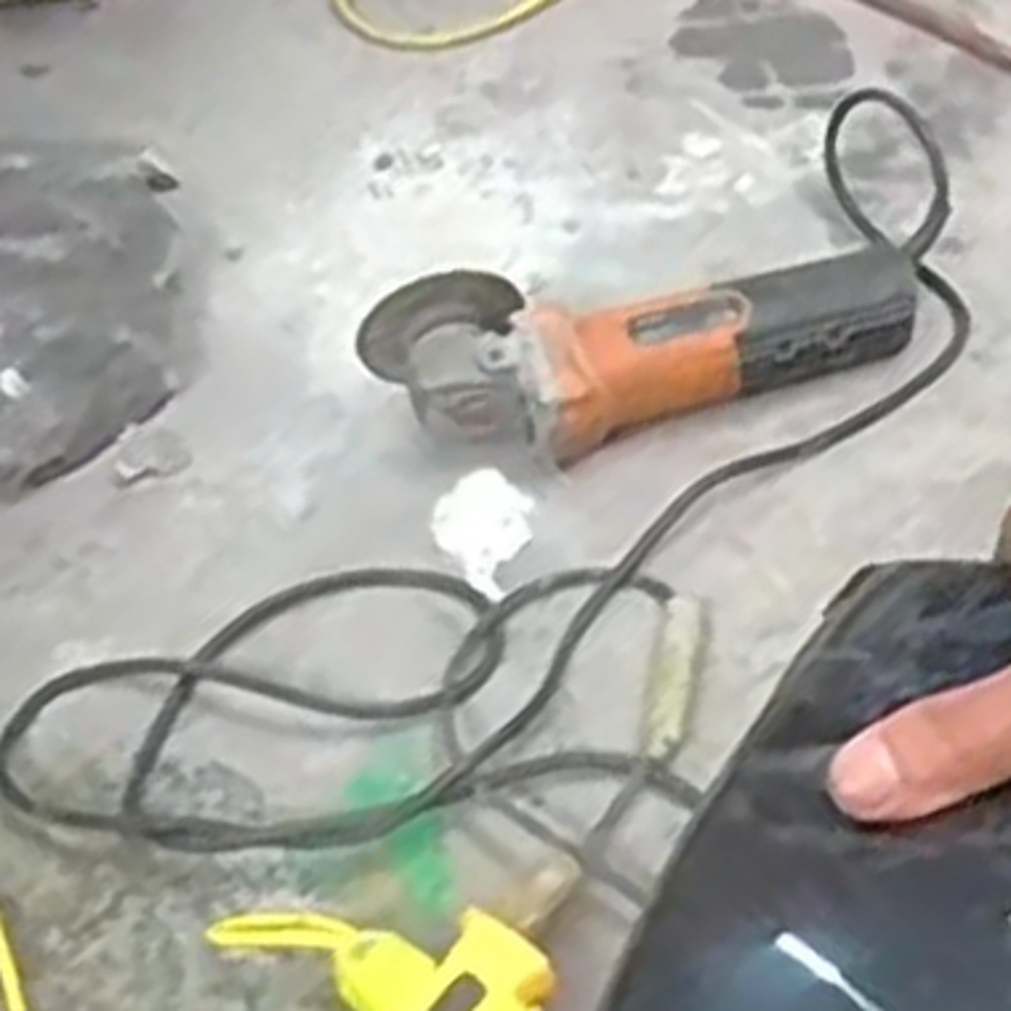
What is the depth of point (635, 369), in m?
0.93
